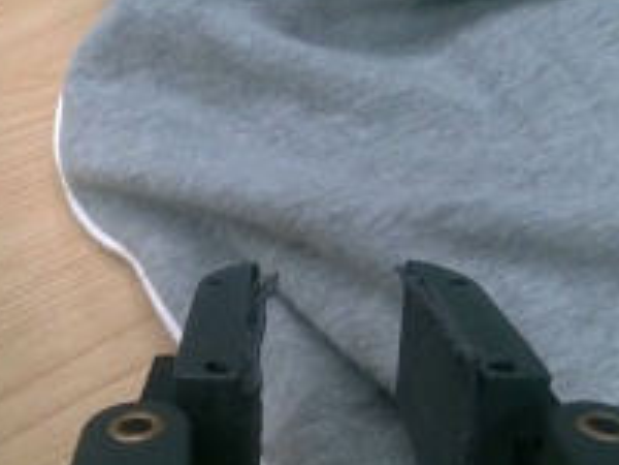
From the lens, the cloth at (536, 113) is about 6.7 inches away.
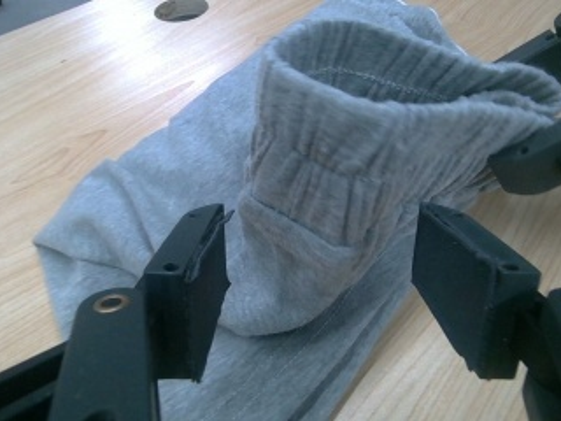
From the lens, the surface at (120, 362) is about 2.1 inches away.
